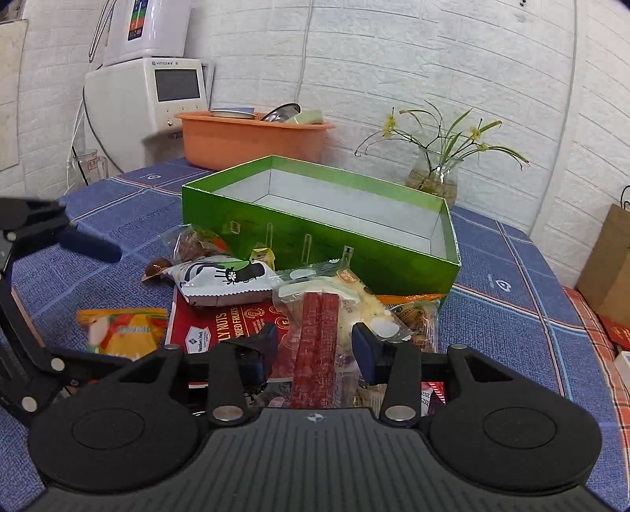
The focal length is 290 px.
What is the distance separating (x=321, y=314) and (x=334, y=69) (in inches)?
26.37

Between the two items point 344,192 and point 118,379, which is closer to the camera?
point 118,379

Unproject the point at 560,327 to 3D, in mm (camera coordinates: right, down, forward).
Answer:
(313, 92, 271)

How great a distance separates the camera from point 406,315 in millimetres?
199

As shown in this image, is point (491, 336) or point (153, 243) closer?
point (491, 336)

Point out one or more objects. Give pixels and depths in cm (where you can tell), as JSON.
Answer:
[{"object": "blue tablecloth", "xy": [512, 323], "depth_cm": 27.2}, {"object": "orange-yellow packet", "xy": [122, 331]}, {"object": "green box", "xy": [315, 244], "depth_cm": 25.3}, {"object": "white printed packet", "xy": [225, 280], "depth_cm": 19.8}]

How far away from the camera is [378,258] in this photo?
238mm

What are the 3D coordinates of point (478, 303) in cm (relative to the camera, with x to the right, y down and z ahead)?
(18.6, 5.4, 29.9)

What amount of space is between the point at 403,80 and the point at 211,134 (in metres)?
0.445

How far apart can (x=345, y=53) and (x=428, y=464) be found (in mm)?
766

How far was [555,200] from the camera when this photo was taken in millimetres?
528

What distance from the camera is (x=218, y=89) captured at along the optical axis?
2.464ft

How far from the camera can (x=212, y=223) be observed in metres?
0.285

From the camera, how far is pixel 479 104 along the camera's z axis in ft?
1.728

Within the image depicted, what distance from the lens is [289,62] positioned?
0.647m

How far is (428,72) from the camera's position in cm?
54.0

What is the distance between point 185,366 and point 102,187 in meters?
0.534

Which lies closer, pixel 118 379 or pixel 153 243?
pixel 118 379
